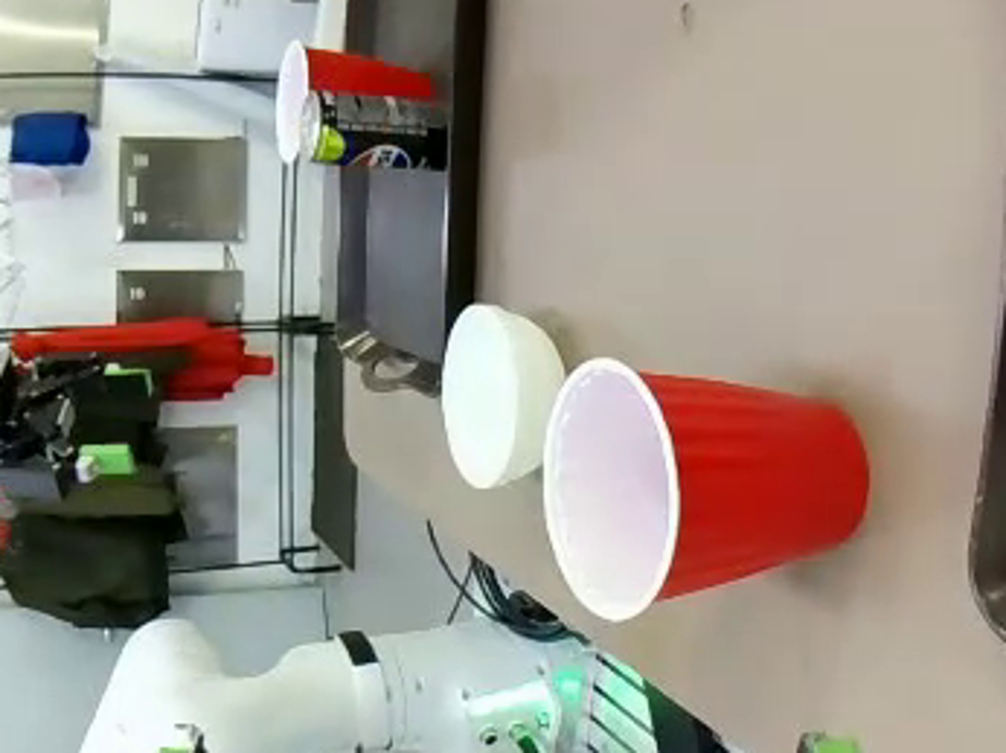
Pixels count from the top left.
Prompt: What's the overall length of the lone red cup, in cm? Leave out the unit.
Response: 13.0

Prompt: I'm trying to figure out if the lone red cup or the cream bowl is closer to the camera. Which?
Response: lone red cup

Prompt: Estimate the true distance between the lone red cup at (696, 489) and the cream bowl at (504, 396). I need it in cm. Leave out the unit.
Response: 26.8

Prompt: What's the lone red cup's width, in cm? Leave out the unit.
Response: 8.3

